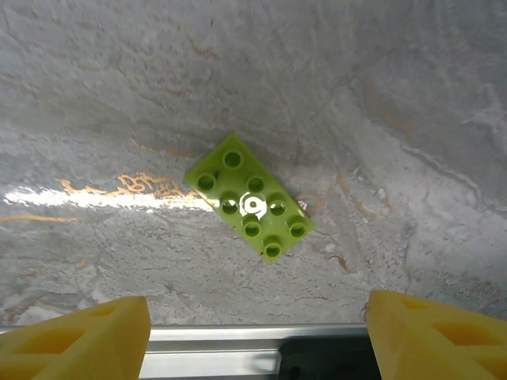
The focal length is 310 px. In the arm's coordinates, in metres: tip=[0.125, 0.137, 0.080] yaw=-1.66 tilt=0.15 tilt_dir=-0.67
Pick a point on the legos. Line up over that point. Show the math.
Legos: pixel (249, 206)
Where the gripper would land: (246, 226)
Error right in the picture ≈ 0.002 m
Error up in the picture ≈ 0.009 m
Picture right, in the arm's axes = (cos(yaw), sin(yaw)) = (cos(-1.66), sin(-1.66)) = (-0.089, -0.996)
Picture up, in the arm's axes = (-sin(yaw), cos(yaw)) = (0.996, -0.089)
Move = error right × picture right + error up × picture up = 0.002 × (-0.089, -0.996) + 0.009 × (0.996, -0.089) = (0.009, -0.003) m
Target = tip + move = (0.125, 0.137) + (0.009, -0.003) = (0.134, 0.134) m
Distance to move = √(0.009² + (-0.003)²) = 0.009 m
Lined up to begin with (within 0.02 m)? 0.009 < 0.02, so yes
